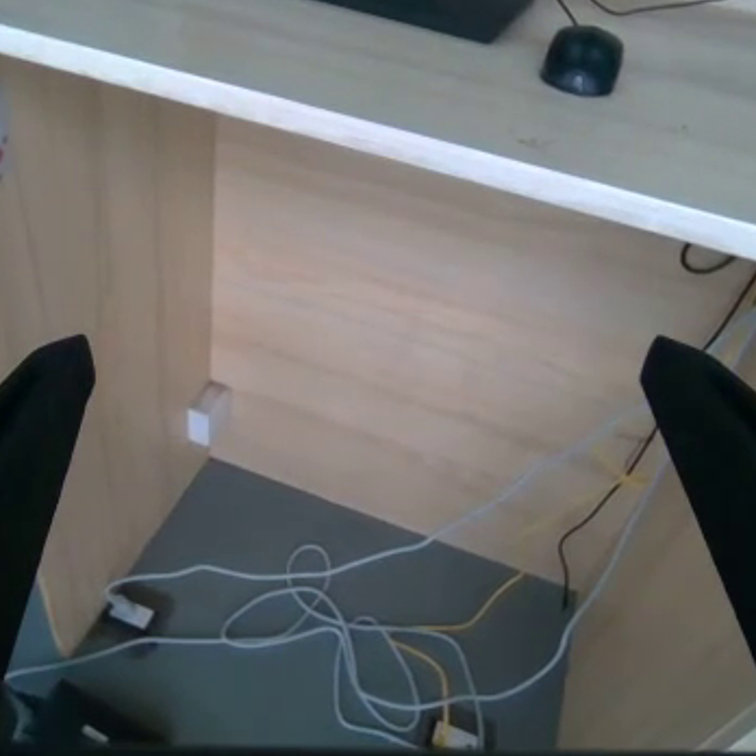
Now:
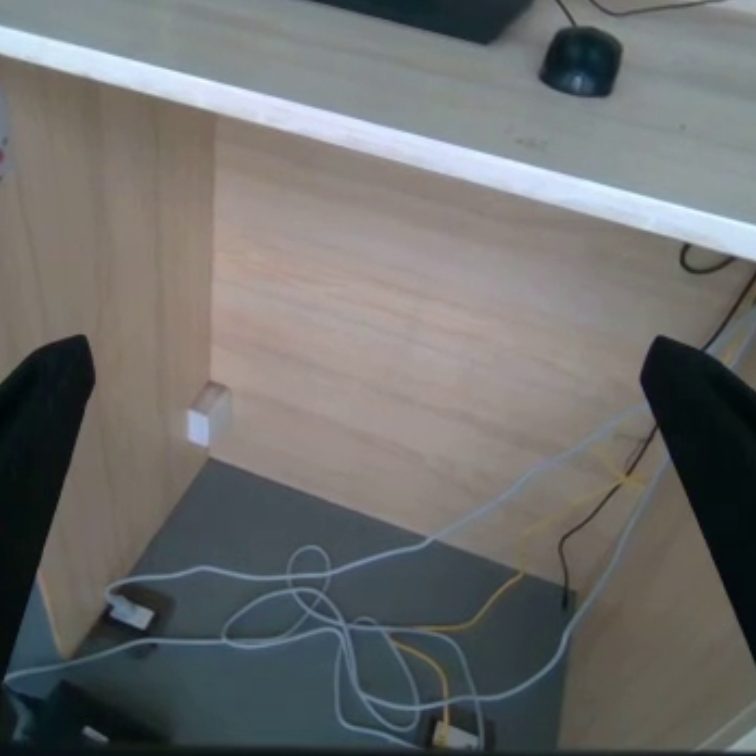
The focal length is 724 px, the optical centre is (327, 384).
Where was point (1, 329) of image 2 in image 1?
[0, 328]
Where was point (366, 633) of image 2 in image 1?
[365, 632]
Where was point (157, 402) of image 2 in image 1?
[157, 402]
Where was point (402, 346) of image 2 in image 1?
[403, 345]
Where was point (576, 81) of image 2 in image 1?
[578, 80]
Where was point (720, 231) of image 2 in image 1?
[721, 231]
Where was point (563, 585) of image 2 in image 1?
[563, 585]
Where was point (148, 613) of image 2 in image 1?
[148, 612]
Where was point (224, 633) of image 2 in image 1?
[224, 632]
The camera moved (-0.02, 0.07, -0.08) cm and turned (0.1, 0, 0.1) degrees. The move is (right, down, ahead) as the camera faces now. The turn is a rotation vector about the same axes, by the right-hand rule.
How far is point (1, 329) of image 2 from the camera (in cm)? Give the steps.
Same point in image 1: (0, 328)
Lens distortion: small
Corrected for the turn = (0, 328) rotated by (-0.1, 0, -0.1) degrees = (0, 330)
Shift in x = 0 - 1 = -1 px, too small to triangulate
Estimated depth ≈ 67.5 cm
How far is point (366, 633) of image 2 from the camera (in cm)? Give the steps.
Same point in image 1: (365, 632)
Lens distortion: small
Corrected for the turn = (365, 632) rotated by (-0.1, 0, -0.1) degrees = (365, 633)
Shift in x = 365 - 366 = -1 px, too small to triangulate
Estimated depth ≈ 120.2 cm
